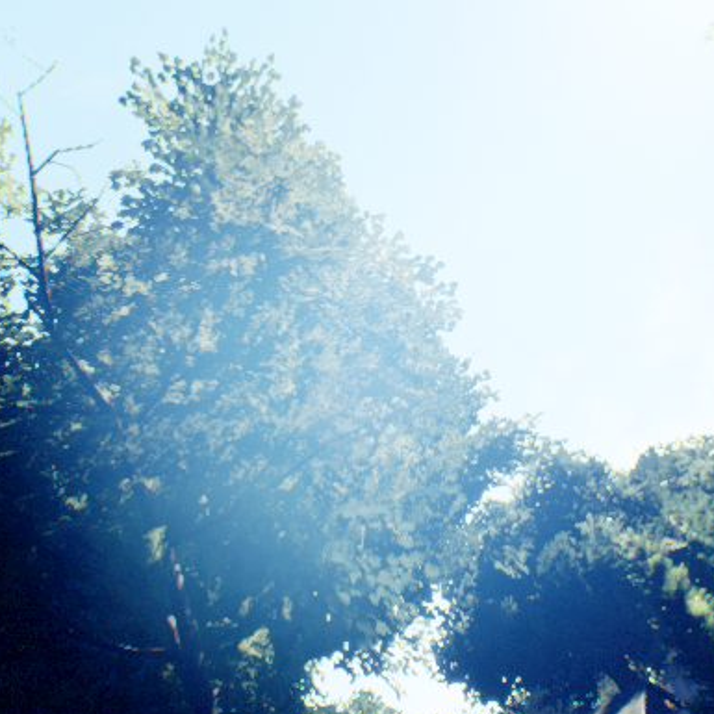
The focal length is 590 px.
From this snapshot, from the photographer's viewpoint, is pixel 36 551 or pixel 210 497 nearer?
pixel 36 551

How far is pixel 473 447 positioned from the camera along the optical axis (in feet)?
141

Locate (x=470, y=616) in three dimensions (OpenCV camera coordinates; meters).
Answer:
(10.17, 21.94, 52.69)

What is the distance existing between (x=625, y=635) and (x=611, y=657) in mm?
2965

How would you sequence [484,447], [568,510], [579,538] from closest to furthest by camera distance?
1. [484,447]
2. [579,538]
3. [568,510]

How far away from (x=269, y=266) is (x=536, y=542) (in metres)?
42.6

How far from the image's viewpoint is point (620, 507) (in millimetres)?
59053

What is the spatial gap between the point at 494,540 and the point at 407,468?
29886 millimetres

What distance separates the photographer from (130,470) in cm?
1377

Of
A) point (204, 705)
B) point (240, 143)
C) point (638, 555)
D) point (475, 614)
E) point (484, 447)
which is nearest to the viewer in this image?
point (204, 705)

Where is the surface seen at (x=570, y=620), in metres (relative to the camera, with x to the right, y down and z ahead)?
(18.30, 21.89, 50.50)

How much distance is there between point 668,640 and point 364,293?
122ft

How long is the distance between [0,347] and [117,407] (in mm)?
2513

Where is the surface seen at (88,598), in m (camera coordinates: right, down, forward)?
(-8.32, 7.52, 21.37)

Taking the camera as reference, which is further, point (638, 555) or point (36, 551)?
point (638, 555)

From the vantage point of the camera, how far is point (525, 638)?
52.0 meters

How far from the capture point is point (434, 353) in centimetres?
3026

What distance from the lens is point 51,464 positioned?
13.0 metres

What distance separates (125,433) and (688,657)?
43.8 meters

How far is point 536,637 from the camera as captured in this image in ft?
170

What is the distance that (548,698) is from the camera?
5101 cm

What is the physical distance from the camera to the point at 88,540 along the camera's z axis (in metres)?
18.9

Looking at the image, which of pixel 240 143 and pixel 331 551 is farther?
pixel 331 551
